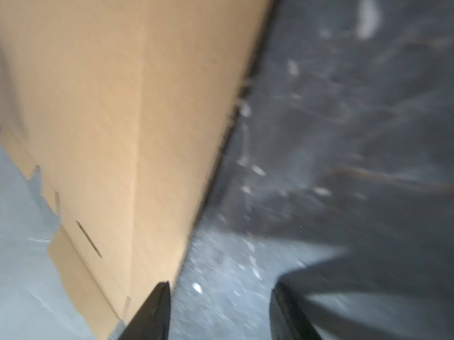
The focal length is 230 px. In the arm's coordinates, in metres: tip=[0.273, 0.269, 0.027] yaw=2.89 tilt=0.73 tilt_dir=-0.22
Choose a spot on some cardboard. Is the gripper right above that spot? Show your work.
Cardboard: at (105, 47)
Going straight down, the gripper lands at: (240, 269)
Gap right in the image ≈ -0.075 m
Gap up in the image ≈ 0.082 m
Image right, in the arm's axes = (cos(yaw), sin(yaw)) = (cos(2.89), sin(2.89)) = (-0.969, 0.249)
Image up, in the arm's axes = (-sin(yaw), cos(yaw)) = (-0.249, -0.969)
Move = gap right × image right + gap up × image up = -0.075 × (-0.969, 0.249) + 0.082 × (-0.249, -0.969) = (0.052, -0.098) m
New position = tip + move = (0.273, 0.269) + (0.052, -0.098) = (0.325, 0.171) m
Length of the move = √(0.052² + (-0.098)²) = 0.111 m
Lined up (within 0.02 m)? 0.111 ≥ 0.02, so no
